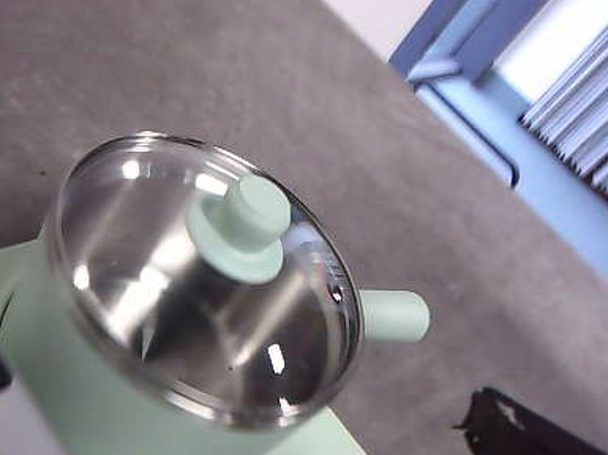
1. Is the gripper lined up with the lid located at x=206, y=282 to within 20 mm?
No
